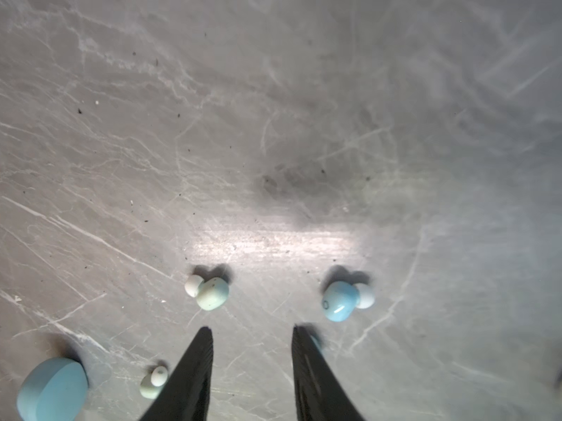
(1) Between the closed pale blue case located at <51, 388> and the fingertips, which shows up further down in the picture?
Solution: the closed pale blue case located at <51, 388>
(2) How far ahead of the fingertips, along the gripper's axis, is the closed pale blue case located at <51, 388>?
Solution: 45 millimetres
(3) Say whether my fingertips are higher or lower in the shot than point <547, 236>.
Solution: lower
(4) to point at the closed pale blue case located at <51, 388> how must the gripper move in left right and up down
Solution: left: 156 millimetres and down: 119 millimetres
